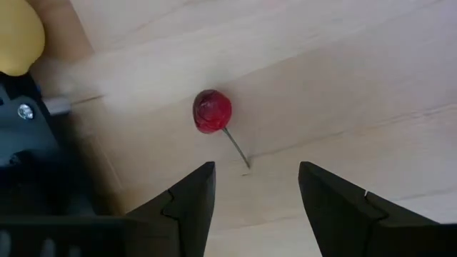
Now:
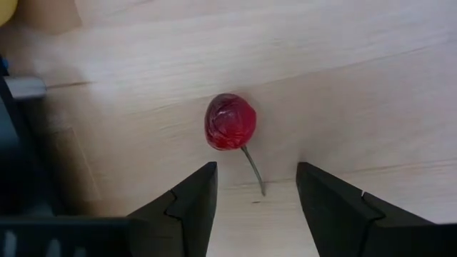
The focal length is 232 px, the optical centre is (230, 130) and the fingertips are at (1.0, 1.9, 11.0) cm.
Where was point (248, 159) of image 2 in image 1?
[230, 138]
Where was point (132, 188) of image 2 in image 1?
[146, 177]
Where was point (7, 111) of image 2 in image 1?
[48, 125]
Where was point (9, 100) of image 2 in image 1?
[47, 115]
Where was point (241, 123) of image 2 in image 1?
[219, 111]
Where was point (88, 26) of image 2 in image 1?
[99, 51]
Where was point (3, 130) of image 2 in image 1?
[46, 139]
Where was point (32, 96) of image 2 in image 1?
[62, 111]
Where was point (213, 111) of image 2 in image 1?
[197, 104]
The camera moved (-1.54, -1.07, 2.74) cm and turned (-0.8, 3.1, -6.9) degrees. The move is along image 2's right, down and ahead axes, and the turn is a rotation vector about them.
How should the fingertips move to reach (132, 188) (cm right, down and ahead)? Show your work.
In image 1: (146, 177)
Lens distortion: small
Without the rotation = (146, 177) rotated by (0.8, -3.1, 6.9) degrees = (127, 163)
Parallax in y = 163 − 188 = -25 px
Pixels from centre = 163 − 130 = 33 px
Depth = (focal length × move down − pixels from centre × move ahead) / parallax = (232 × (-1.07) − 33 × 2.74) / (-25) = (-248.24 − 90.42) / (-25) = -338.66 / (-25) = 13.5 cm
Right of the camera = (x − centre x) × depth / focal length = (132 − 230) × 13.5 / 232 = -5.7 cm
Down from the camera = (y − centre y) × depth / focal length = (188 − 130) × 13.5 / 232 = 3.4 cm
From the fingertips = (right, down, depth) − fingertips = (-5.7, 3.4, 13.5) − (1.0, 1.9, 11.0) = (-6.7, 1.5, 2.5) cm
Between the fingers? no
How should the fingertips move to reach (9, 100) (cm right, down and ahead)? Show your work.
In image 1: (47, 115)
Lens distortion: small
Without the rotation = (47, 115) rotated by (0.8, -3.1, 6.9) degrees = (29, 87)
Parallax in x = 29 − 9 = 20 px
Pixels from centre = 29 − 230 = -201 px
Depth = (focal length × move right − pixels from centre × move ahead) / parallax = (232 × (-1.54) − (-201) × 2.74) / 20 = (-357.28 − (-550.74)) / 20 = 193.46 / 20 = 9.7 cm
Right of the camera ≈ -9.4 cm
Down from the camera ≈ -1.3 cm
From the fingertips = (right, down, depth) − fingertips = (-9.4, -1.3, 9.7) − (1.0, 1.9, 11.0) = (-10.4, -3.2, -1.3) cm
Between the fingers? no
